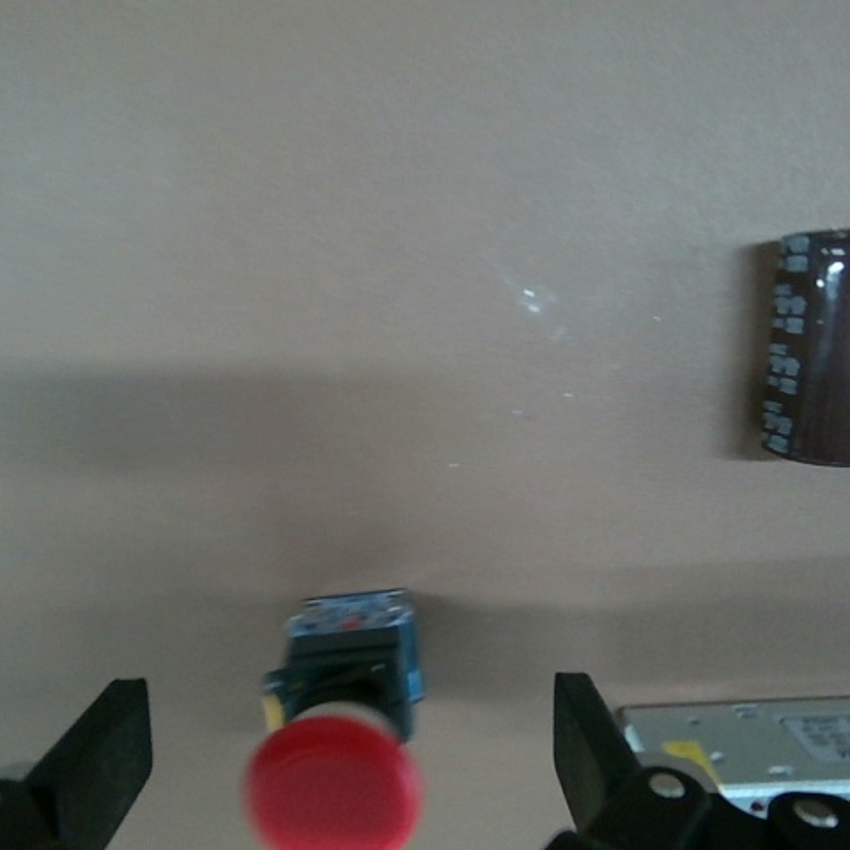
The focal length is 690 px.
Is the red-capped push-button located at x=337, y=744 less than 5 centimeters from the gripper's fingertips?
Yes.
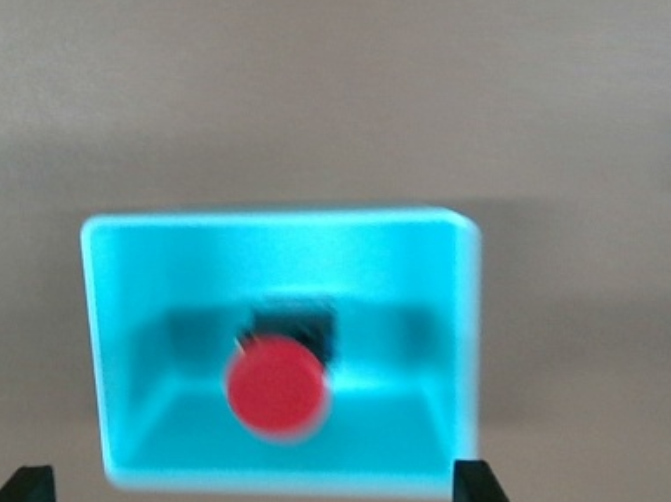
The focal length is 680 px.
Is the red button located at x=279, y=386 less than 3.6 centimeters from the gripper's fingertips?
No.
